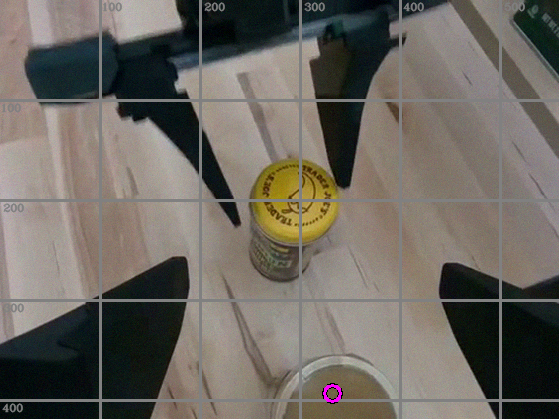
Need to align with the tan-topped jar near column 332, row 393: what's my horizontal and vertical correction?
13 mm right and 81 mm down
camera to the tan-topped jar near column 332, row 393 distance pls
approx. 169 mm
